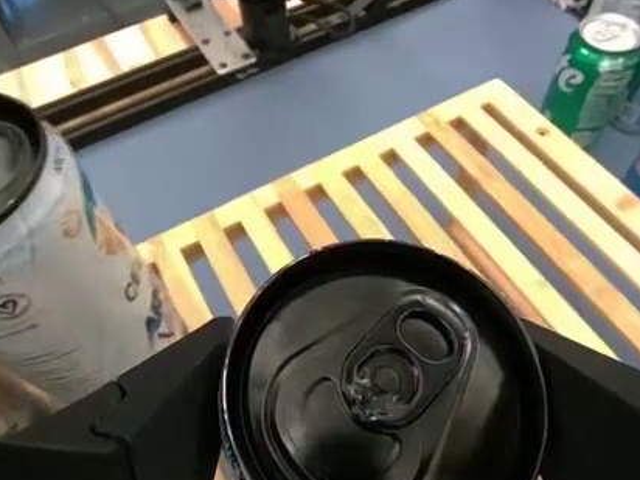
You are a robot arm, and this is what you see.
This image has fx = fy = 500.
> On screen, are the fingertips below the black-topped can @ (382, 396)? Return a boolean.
False.
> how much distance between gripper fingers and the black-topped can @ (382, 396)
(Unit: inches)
Measured from the fingertips, the black-topped can @ (382, 396) is 1.0 inches away.
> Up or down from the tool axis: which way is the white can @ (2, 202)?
In the gripper frame, pointing straight at the white can @ (2, 202) requires the gripper to move up.
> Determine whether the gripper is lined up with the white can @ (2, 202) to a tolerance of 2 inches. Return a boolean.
false
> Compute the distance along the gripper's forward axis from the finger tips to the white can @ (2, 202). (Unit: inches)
The along-axis distance from the fingertips to the white can @ (2, 202) works out to 1.0 inches.
